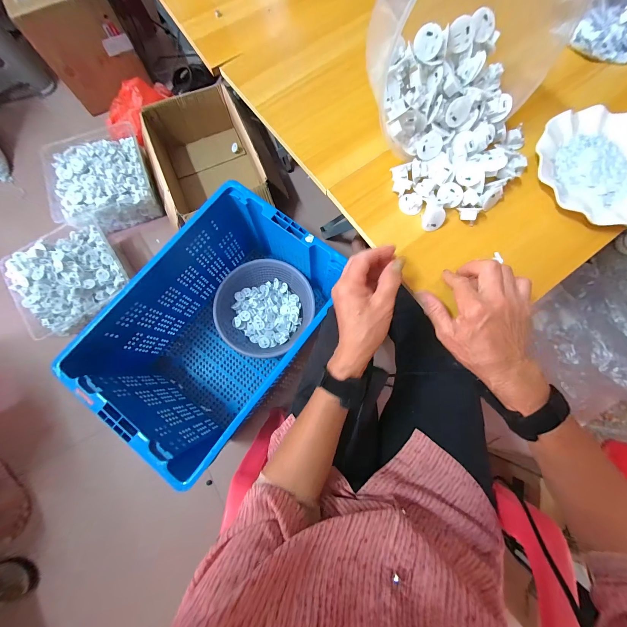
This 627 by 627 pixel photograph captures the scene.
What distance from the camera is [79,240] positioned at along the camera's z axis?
0.850 m

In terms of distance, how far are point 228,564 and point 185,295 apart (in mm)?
694

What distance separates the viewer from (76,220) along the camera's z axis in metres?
0.874

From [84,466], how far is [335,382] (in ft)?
4.389

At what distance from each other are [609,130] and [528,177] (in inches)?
5.65

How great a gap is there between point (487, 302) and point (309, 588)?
1.054ft

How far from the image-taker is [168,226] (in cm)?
100.6

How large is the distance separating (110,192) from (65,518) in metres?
1.200

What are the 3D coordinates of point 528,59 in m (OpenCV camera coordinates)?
(0.317, -0.373, 0.401)

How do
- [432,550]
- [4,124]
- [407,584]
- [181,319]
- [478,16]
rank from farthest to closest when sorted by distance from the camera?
[4,124] → [181,319] → [478,16] → [432,550] → [407,584]

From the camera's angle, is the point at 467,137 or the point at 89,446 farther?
the point at 89,446

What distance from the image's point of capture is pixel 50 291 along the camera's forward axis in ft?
2.551

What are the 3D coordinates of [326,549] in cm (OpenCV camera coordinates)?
(1.4, 24.2, 28.0)

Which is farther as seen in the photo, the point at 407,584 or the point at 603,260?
the point at 603,260

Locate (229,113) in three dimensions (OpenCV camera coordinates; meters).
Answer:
(-0.318, -0.760, 1.034)

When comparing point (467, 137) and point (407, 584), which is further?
point (467, 137)

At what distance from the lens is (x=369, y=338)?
0.293 m

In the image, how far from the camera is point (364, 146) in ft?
1.395

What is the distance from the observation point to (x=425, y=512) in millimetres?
390

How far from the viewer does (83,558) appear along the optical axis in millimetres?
1038

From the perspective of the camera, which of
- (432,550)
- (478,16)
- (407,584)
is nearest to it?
(407,584)

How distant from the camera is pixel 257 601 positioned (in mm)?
211

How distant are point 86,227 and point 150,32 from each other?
3.218ft
